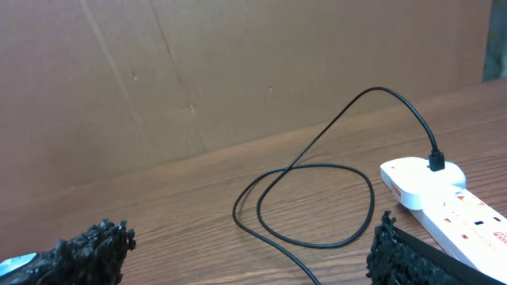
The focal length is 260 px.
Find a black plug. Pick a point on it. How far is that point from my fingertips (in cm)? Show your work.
Where the fingertips would meet: at (250, 235), depth ≈ 9.5 cm
Black plug: at (437, 159), depth ≈ 31.3 cm
Forward = object depth - fingertip depth = 31.3 - 9.5 = 21.8 cm
Right of the fingertips ≈ 22.9 cm
Down from the fingertips ≈ -1.3 cm
Total distance = sqrt(forward^2 + right^2 + down^2) = sqrt(21.8^2 + 22.9^2 + (-1.3)^2) = 31.6 cm
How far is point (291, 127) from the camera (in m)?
0.631
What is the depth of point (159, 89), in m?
0.599
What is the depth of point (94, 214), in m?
0.533
